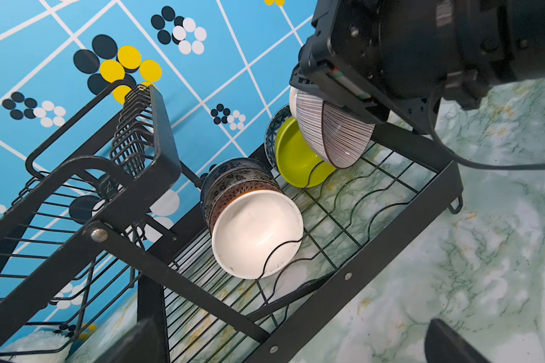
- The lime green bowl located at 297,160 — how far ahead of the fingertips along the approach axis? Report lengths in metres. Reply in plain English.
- Roughly 0.347 meters.
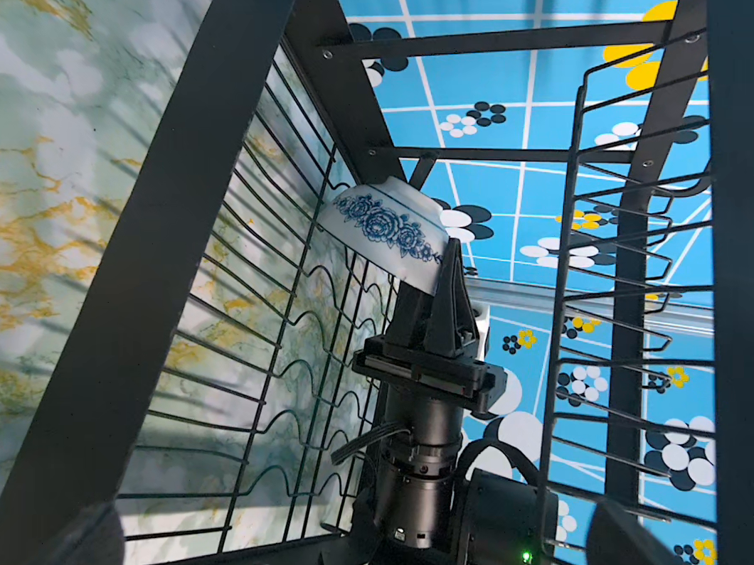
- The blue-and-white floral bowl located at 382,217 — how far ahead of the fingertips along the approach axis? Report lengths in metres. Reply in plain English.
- Roughly 0.254 meters.
